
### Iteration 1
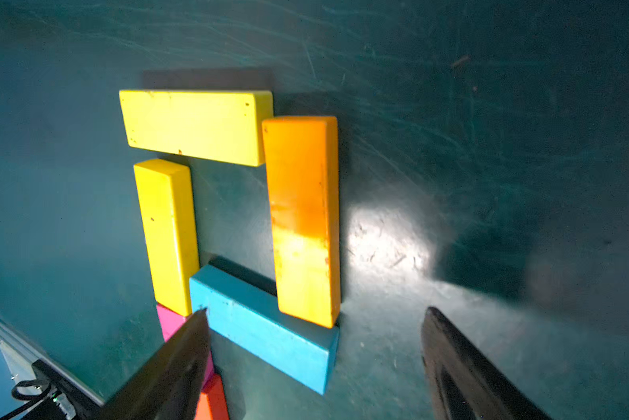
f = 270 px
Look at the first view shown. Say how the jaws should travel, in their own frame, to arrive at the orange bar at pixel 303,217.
0.003 meters left, 0.025 meters up and 0.032 meters forward, gripper frame.

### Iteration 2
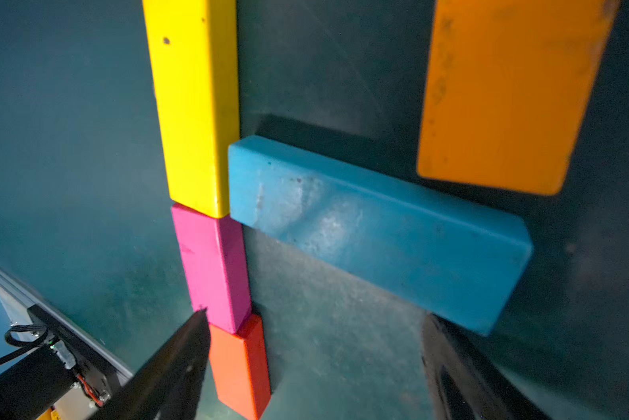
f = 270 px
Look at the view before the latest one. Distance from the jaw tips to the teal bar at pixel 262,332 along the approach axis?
0.031 meters ahead.
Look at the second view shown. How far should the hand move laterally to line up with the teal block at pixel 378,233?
Approximately 0.020 meters right.
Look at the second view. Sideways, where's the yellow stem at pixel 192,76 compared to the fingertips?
Probably 0.041 meters left.
